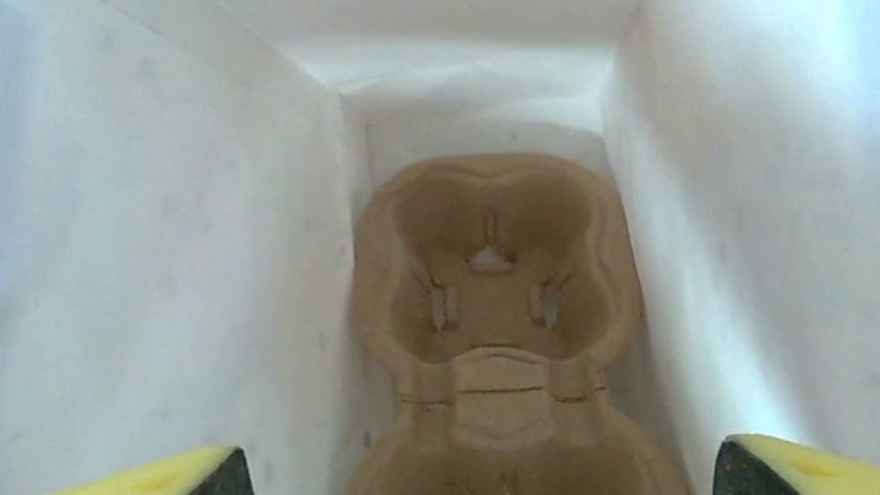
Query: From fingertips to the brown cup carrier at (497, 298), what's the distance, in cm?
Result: About 19.8 cm.
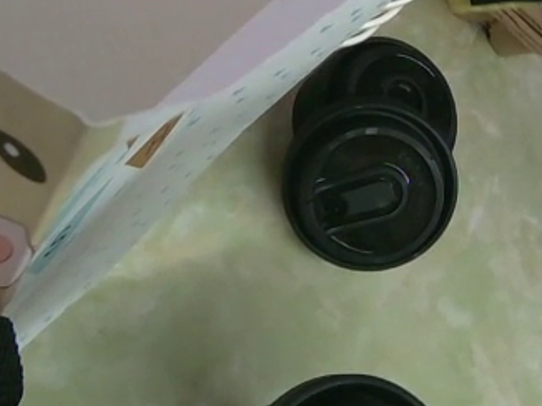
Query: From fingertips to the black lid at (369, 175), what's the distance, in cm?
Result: About 22.3 cm.
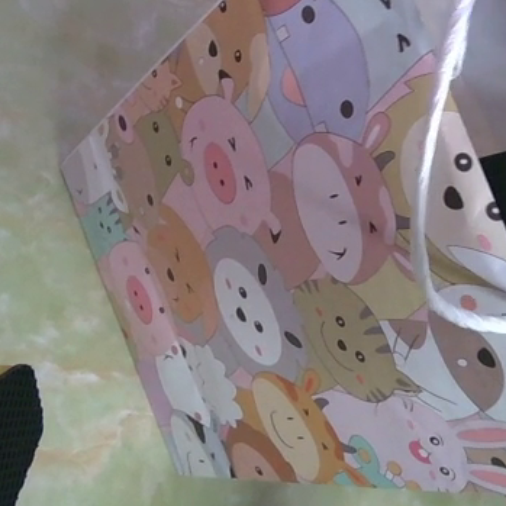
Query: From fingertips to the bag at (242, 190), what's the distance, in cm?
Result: About 15.0 cm.
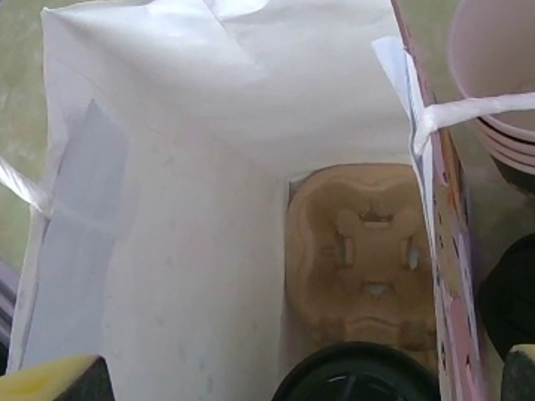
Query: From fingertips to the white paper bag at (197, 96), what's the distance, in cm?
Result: About 17.1 cm.
